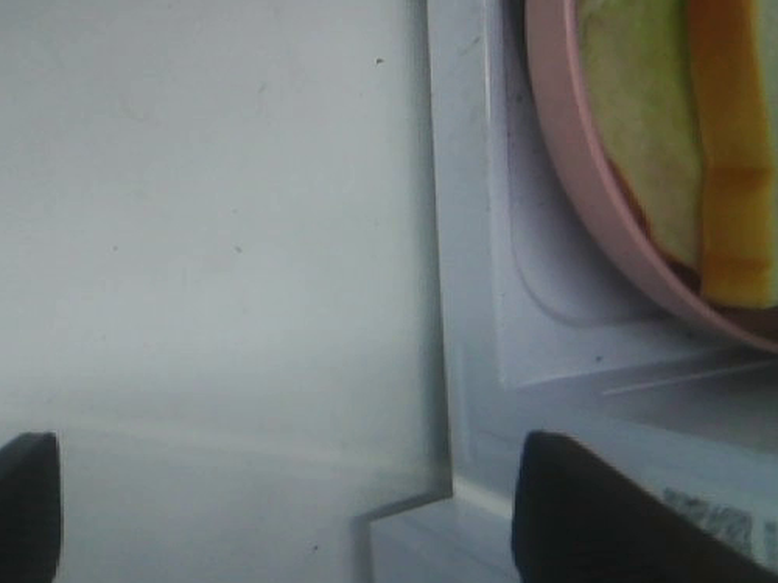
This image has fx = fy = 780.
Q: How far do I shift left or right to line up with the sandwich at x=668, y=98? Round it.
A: right: 0.11 metres
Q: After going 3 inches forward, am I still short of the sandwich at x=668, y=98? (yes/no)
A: yes
